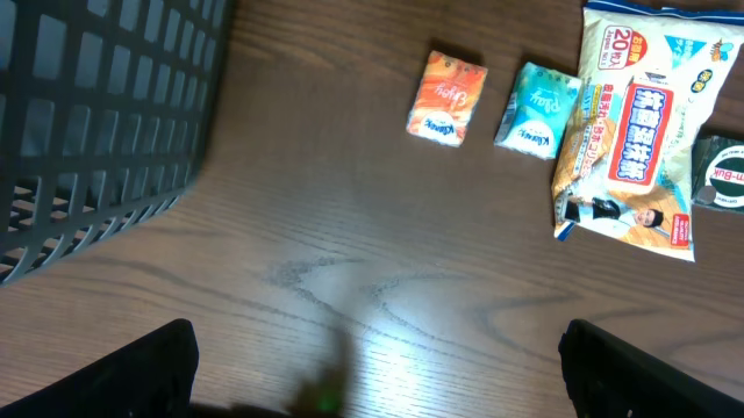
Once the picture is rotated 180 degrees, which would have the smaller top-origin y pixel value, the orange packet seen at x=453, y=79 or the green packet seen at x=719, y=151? the green packet
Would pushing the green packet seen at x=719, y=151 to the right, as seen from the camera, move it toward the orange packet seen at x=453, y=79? no
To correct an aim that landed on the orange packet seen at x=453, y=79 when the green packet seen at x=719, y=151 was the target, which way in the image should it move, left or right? right
